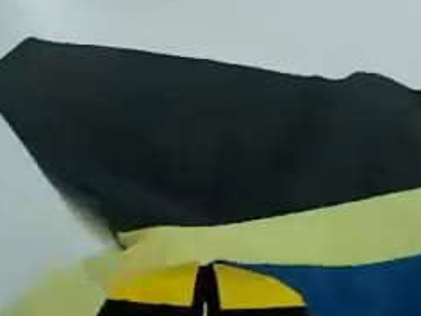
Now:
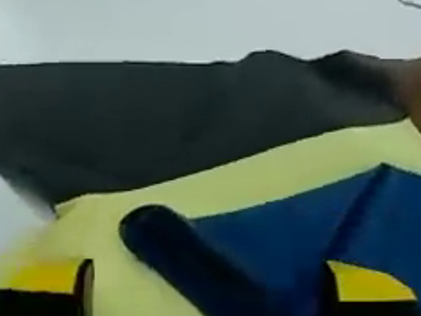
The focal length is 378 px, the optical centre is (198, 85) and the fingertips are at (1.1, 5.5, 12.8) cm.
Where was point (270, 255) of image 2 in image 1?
out of view
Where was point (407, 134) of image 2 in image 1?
out of view
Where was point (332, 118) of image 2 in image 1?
out of view
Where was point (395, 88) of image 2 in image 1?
out of view
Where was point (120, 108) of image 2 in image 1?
[194, 115]
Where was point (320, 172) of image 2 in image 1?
out of view
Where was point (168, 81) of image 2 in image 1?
[253, 90]
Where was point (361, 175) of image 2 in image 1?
out of view
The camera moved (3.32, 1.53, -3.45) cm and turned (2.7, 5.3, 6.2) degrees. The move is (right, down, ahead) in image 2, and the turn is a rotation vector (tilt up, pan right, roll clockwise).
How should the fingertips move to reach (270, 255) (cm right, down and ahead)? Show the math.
In image 1: out of view, so can't triangulate
Depth by eye ≈ 13.6 cm
Right of the camera ≈ 2.8 cm
Down from the camera ≈ 6.7 cm
Offset = (right, down, depth) - fingertips = (2.8, 6.7, 13.6) - (1.1, 5.5, 12.8) = (1.7, 1.2, 0.8) cm
Between the fingers? maybe
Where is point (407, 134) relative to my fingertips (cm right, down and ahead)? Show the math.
In image 1: out of view, so can't triangulate
Depth by eye ≈ 15.9 cm
Right of the camera ≈ 9.9 cm
Down from the camera ≈ 2.3 cm
Offset = (right, down, depth) - fingertips = (9.9, 2.3, 15.9) - (1.1, 5.5, 12.8) = (8.8, -3.2, 3.1) cm
Between the fingers? no
